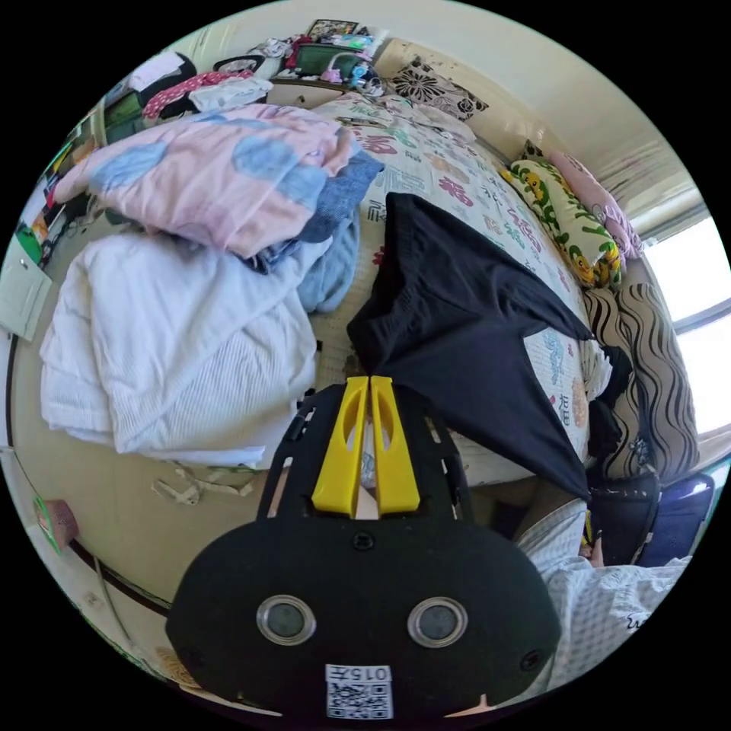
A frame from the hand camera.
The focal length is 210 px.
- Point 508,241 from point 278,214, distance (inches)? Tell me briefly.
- As the crow flies, point 508,241 to point 278,214 is 25 inches.
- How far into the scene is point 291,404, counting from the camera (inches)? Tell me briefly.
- The distance from the camera to point 291,404 is 6 inches.
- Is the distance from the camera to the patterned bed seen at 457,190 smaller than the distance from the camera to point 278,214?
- no
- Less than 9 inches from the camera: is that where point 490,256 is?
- no
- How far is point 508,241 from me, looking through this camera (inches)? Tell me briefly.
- The distance between the lens and point 508,241 is 18 inches.
